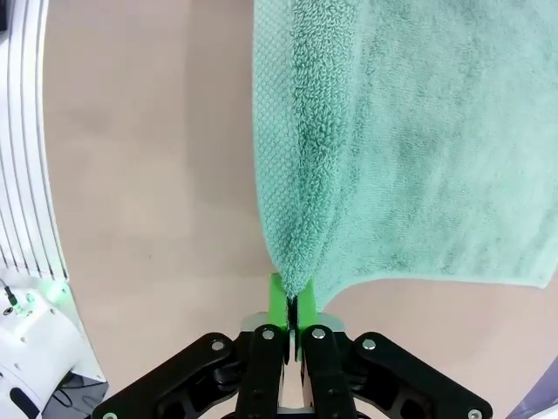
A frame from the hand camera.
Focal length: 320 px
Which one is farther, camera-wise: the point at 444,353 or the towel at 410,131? The point at 444,353 is further away.
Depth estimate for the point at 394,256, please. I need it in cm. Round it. Estimated at 20 cm.
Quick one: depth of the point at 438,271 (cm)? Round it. Looks like 22 cm.
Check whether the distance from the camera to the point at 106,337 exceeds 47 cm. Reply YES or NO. NO
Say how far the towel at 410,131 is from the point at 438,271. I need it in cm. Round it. Around 11 cm, point to point.
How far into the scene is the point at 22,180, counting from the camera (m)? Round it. Its depth is about 0.33 m.
